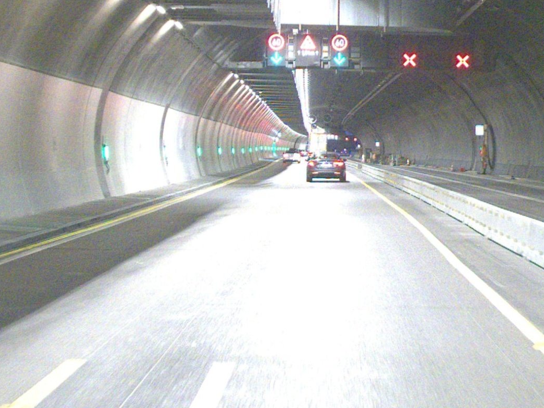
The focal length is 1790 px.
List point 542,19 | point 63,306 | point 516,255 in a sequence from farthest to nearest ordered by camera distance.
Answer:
point 542,19
point 516,255
point 63,306

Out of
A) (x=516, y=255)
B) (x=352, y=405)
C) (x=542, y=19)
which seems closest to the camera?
(x=352, y=405)

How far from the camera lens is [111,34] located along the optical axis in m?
43.2

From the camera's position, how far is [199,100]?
7617 cm

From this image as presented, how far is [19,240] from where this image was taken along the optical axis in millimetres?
27429

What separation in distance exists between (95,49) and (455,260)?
19.6m

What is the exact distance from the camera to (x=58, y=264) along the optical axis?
2327cm

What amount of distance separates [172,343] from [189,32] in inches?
1721

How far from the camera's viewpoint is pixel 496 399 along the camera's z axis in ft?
35.8

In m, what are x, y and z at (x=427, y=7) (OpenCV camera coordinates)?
(4.82, -6.04, 55.20)

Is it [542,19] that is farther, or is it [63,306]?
[542,19]

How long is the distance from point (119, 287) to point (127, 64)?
97.9 feet

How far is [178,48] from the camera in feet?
189

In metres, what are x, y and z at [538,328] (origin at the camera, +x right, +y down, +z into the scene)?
(2.28, 1.06, 15.29)

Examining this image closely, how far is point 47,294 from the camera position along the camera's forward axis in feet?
61.0

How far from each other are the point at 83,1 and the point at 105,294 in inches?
752

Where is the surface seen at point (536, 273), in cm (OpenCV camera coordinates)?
(325, 85, 2193)

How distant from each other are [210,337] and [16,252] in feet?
37.8

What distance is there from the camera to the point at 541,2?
62.2 m

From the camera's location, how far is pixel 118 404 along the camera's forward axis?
422 inches

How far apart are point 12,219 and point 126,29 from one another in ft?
41.4

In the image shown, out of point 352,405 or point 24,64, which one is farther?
point 24,64

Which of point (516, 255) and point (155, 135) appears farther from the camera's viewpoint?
point (155, 135)
